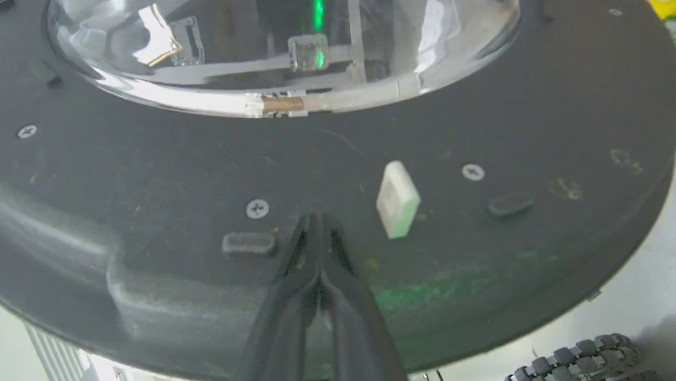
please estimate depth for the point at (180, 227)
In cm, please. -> 12.4 cm
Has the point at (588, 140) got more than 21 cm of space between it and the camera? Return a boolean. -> False
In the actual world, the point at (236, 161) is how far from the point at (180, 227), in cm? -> 3.8 cm
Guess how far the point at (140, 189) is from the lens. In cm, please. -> 13.3 cm
